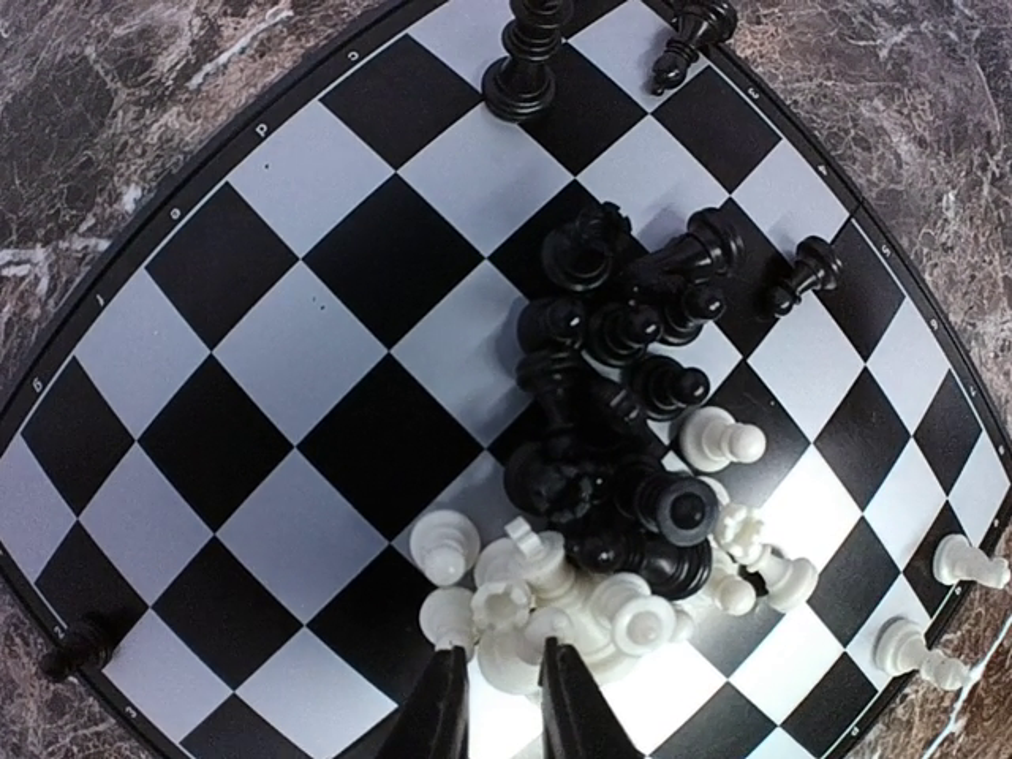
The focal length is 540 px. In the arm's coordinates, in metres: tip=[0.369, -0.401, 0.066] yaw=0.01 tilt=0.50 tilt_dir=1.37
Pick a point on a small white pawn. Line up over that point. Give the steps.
Small white pawn: at (951, 560)
Going straight down, the gripper lands at: (490, 614)
Error right in the image ~ 0.154 m
Error up in the image ~ -0.007 m (as if seen from straight overhead; perspective puts the point's pixel above the landing spot)
Image right, in the arm's axes = (cos(yaw), sin(yaw)) = (cos(0.01), sin(0.01)) = (1.000, 0.010)
Image up, in the arm's axes = (-sin(yaw), cos(yaw)) = (-0.010, 1.000)
Move = error right * image right + error up * image up = 0.154 * (1.000, 0.010) + (-0.007) * (-0.010, 1.000) = (0.154, -0.005) m
Target = tip + move = (0.369, -0.401) + (0.154, -0.005) = (0.523, -0.406) m
Distance to move = sqrt(0.154**2 + (-0.005)**2) = 0.154 m
Lined up already (within 0.02 m)? 0.154 >= 0.02, so no
